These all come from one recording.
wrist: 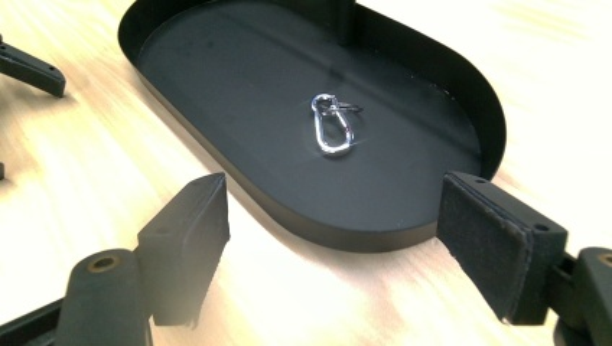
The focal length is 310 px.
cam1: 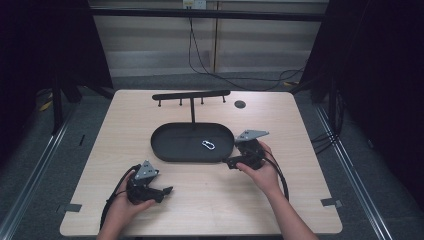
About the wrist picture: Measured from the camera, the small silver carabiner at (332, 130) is 0.21m away.
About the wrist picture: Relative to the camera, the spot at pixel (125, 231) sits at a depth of 0.17m.
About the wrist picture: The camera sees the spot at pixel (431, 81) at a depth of 0.22m.
